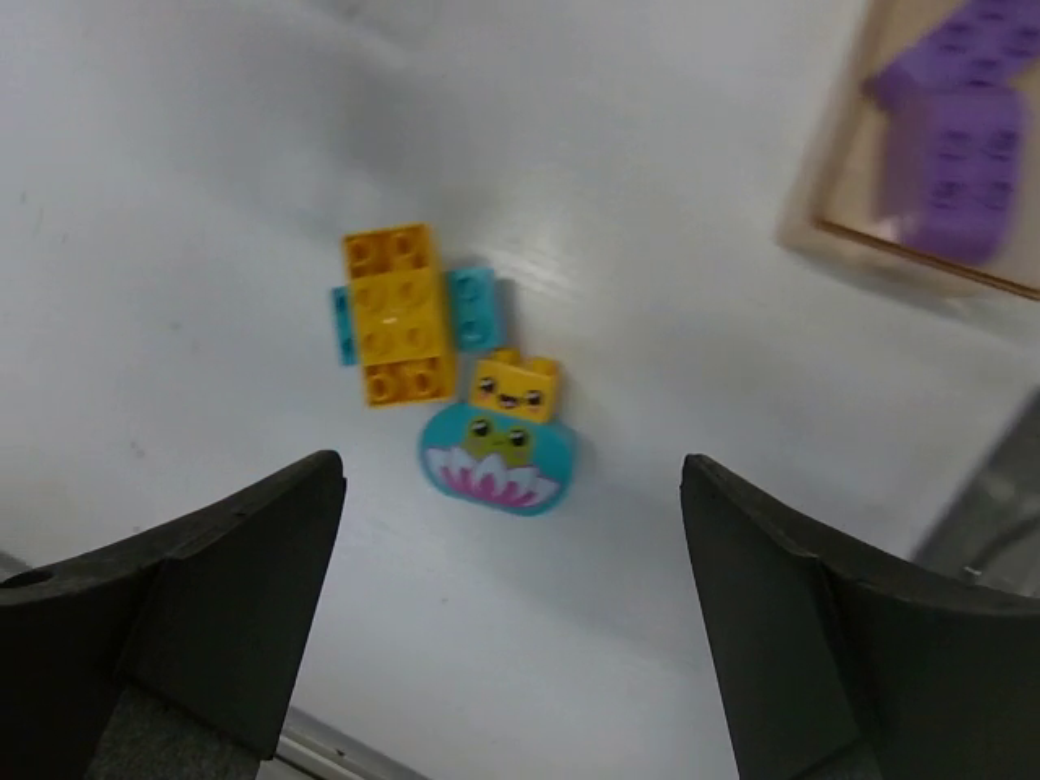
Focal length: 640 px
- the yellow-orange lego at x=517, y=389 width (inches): 0.9
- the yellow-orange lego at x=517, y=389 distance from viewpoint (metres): 0.249
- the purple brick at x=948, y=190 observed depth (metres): 0.213
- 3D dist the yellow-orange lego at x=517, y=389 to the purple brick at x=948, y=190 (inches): 6.5
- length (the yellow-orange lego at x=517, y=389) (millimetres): 32
